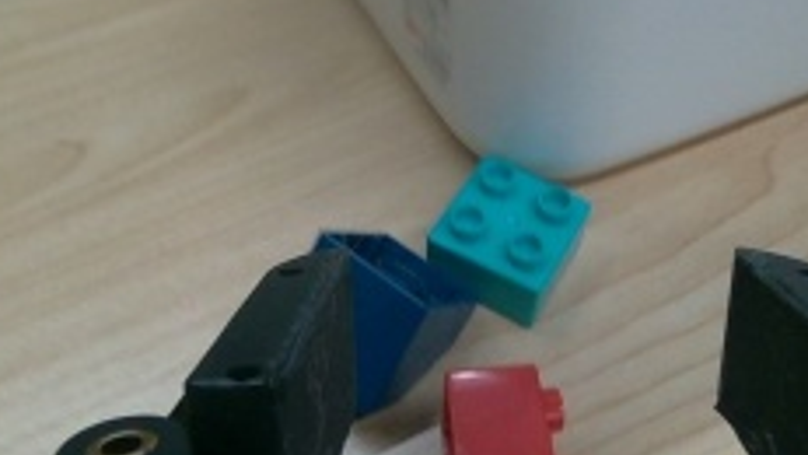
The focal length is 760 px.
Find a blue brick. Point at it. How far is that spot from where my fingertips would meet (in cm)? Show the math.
Where the fingertips would meet: at (530, 317), depth ~ 11.4 cm
Blue brick: at (508, 229), depth ~ 19.0 cm
Forward = object depth - fingertip depth = 19.0 - 11.4 = 7.6 cm
Right of the fingertips ~ 0.1 cm
Down from the fingertips ~ -1.7 cm
Total distance = sqrt(forward**2 + right**2 + down**2) = sqrt(7.6**2 + 0.1**2 + (-1.7)**2) = 7.8 cm
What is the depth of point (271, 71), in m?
0.241
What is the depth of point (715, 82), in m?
0.201
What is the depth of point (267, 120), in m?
0.230
